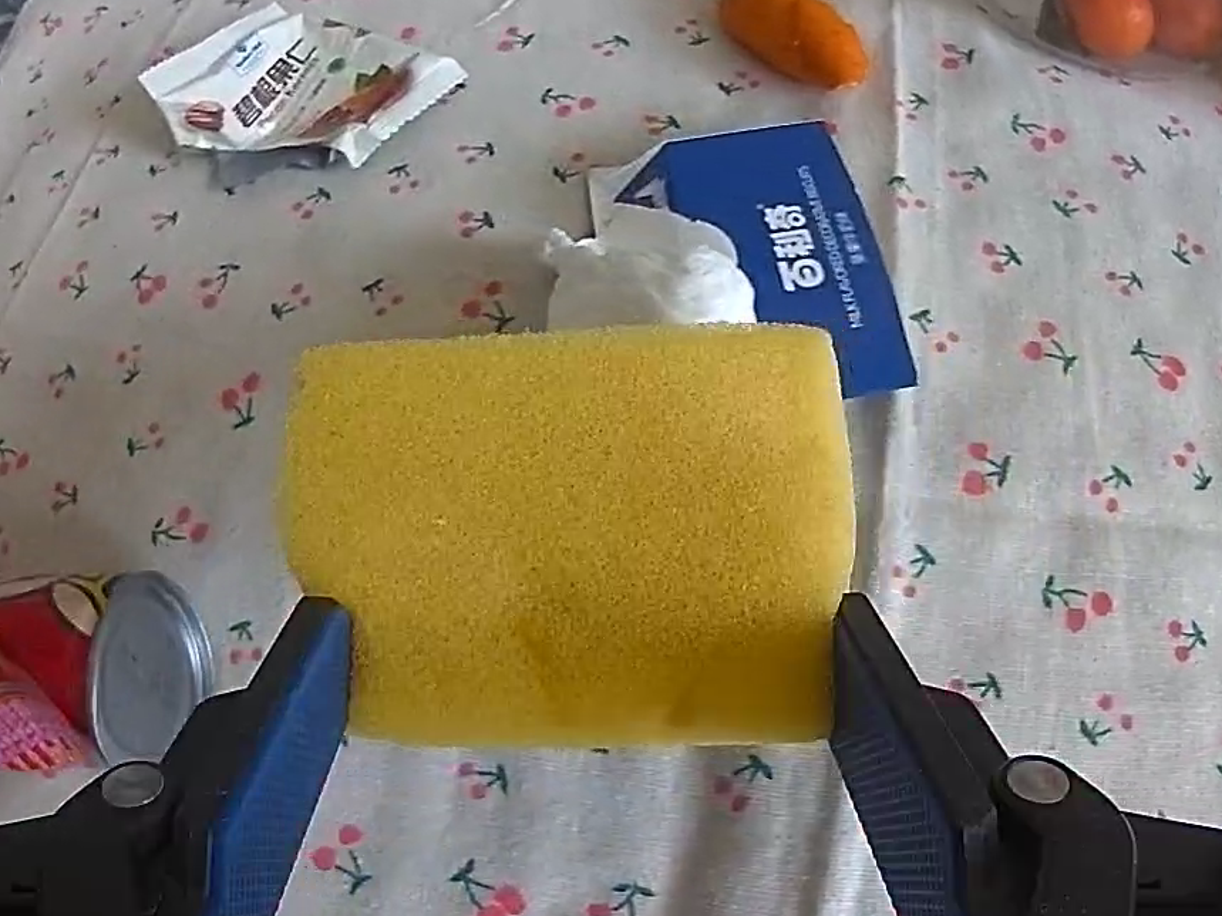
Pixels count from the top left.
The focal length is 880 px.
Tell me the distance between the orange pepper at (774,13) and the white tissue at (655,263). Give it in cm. roughly 13.2 centimetres
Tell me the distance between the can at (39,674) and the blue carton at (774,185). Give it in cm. roughly 21.4 centimetres
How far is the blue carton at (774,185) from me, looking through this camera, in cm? Its depth is about 22.2 centimetres.
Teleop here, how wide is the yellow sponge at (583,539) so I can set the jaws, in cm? Around 7.7 centimetres across.
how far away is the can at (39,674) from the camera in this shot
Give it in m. About 0.156 metres.
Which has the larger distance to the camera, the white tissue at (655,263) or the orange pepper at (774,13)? Farther: the orange pepper
